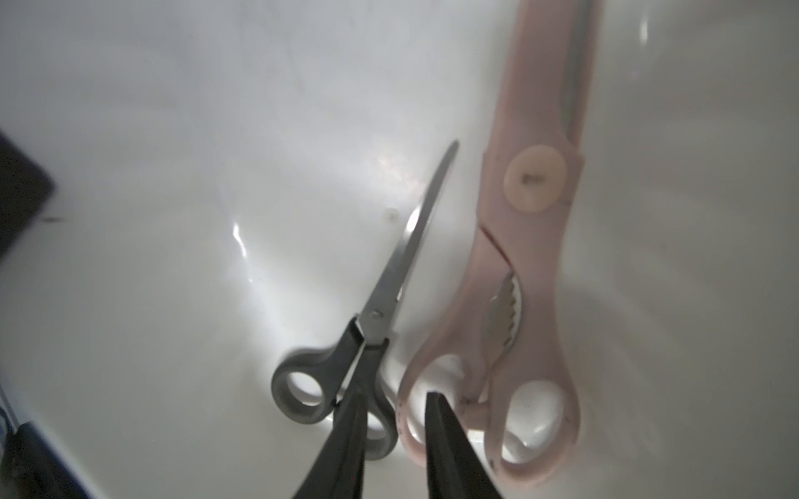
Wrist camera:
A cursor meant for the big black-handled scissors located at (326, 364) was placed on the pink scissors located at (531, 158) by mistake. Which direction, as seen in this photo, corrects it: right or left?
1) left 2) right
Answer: 1
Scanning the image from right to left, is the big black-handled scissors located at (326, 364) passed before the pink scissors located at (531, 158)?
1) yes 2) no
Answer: 2
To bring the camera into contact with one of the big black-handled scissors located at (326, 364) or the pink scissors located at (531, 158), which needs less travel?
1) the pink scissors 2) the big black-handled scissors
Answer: 1
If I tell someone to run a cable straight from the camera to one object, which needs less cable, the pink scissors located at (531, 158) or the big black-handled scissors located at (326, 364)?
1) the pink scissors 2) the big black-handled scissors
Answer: 1
